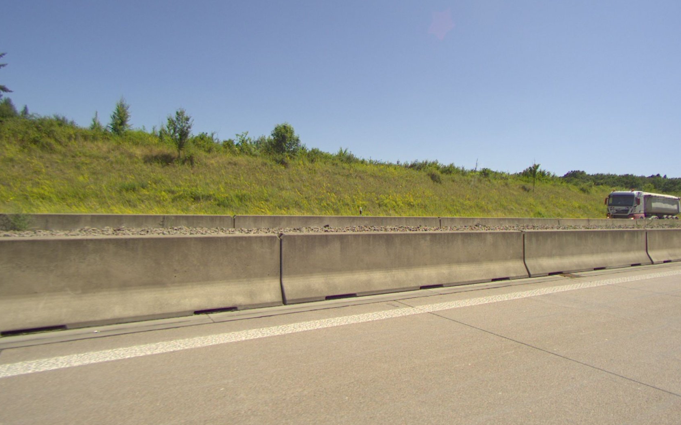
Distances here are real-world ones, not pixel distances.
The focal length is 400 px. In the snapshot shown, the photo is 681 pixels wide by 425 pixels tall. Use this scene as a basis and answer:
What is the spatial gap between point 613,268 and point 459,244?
5203 millimetres

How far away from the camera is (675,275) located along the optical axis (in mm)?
9750

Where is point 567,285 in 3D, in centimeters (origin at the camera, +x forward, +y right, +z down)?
(797, 445, 138)

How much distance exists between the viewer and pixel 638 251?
1229cm

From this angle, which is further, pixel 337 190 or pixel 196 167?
pixel 337 190

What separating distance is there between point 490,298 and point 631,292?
305cm

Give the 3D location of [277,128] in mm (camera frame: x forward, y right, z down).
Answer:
(39093, -6289, -8007)

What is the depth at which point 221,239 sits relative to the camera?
5.59 metres

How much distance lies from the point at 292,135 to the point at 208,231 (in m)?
34.2

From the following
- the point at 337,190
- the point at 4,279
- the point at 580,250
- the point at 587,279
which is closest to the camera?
the point at 4,279

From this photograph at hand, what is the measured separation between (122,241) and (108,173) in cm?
2535

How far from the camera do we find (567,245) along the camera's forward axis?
10338mm

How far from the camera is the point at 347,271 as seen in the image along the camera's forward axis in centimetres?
672

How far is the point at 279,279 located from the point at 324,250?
89 centimetres

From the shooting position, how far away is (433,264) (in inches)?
307

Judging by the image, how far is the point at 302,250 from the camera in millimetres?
6278

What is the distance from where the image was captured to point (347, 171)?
131 ft

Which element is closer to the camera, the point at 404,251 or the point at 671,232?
the point at 404,251

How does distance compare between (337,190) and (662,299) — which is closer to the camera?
(662,299)

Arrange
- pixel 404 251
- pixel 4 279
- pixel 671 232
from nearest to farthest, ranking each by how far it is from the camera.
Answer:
pixel 4 279
pixel 404 251
pixel 671 232

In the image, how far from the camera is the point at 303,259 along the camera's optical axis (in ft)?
20.7

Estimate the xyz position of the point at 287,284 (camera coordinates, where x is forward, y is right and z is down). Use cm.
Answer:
(612, -81, 106)

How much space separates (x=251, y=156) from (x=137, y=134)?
30.6 feet
